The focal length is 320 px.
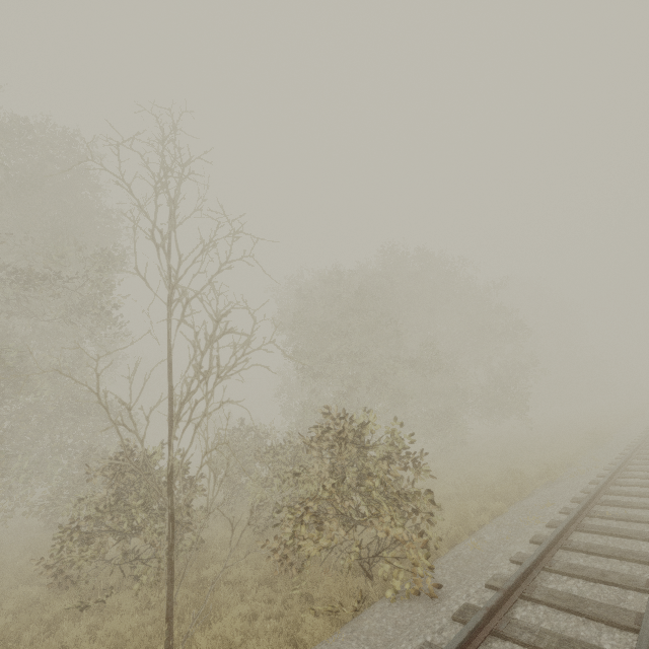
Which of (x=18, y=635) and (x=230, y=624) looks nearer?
(x=230, y=624)

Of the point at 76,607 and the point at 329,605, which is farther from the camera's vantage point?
the point at 76,607

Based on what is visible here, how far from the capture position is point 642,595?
4535 mm

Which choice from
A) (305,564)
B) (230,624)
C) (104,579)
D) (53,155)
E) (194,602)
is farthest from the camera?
(53,155)

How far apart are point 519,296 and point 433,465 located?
31.2m

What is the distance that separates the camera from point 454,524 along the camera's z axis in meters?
8.03

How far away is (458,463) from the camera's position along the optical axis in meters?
15.8

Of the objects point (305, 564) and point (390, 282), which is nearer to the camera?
point (305, 564)

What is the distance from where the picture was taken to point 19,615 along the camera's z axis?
6949 millimetres

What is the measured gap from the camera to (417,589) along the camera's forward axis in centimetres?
552

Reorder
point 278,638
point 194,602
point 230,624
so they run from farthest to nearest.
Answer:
point 194,602 > point 230,624 > point 278,638

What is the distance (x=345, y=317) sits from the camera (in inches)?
656

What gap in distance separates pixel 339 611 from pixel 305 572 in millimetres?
1586

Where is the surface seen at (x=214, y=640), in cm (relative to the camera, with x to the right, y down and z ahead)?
(-170, 489, 502)

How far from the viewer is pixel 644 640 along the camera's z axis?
11.4 ft

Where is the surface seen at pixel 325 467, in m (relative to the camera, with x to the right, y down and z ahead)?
(0.01, 3.13, 7.08)

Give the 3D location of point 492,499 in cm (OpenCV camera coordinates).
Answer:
(518, 540, 1002)

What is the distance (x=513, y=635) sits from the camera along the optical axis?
404 centimetres

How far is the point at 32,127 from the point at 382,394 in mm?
18576

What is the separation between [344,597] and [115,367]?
23562mm

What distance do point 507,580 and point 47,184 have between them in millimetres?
22728

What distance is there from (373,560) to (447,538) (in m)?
2.40
